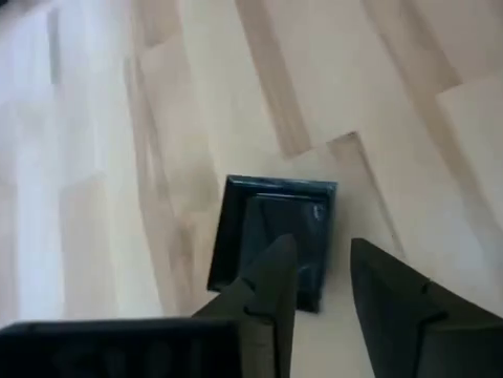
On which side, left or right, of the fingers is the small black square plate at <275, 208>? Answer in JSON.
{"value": "left"}
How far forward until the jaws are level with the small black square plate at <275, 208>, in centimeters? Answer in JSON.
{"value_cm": 7.3}
